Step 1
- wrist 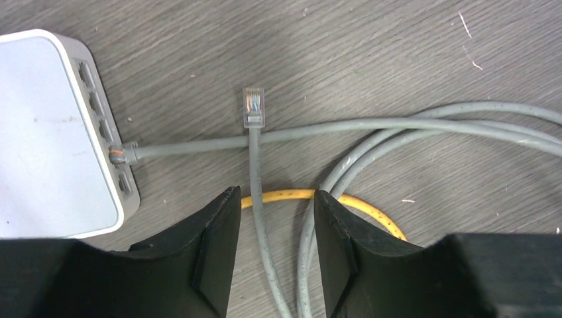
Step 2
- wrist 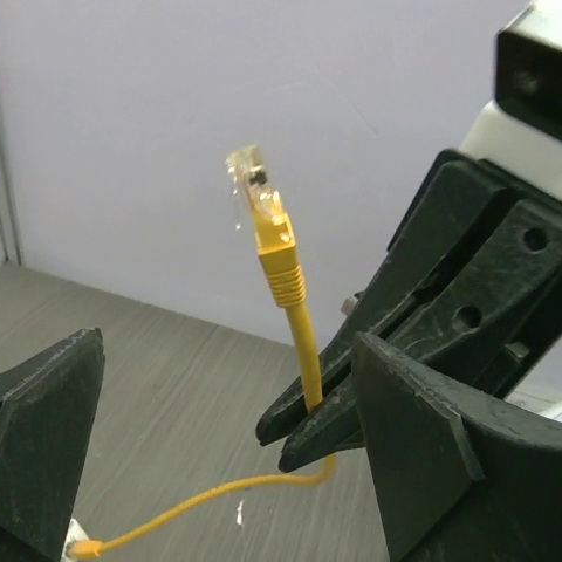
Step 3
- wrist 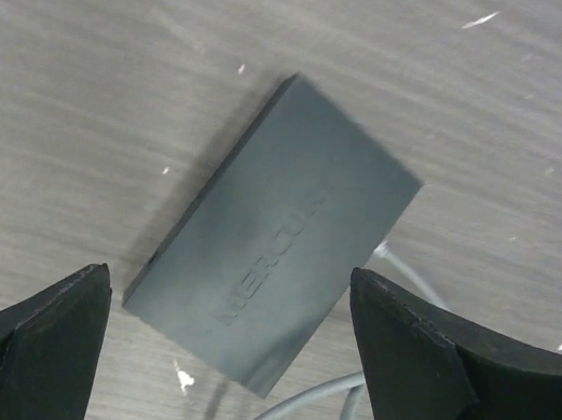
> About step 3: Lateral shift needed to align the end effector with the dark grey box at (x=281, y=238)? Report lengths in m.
0.028 to the right
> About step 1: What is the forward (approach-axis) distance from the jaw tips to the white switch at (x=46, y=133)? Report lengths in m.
0.017
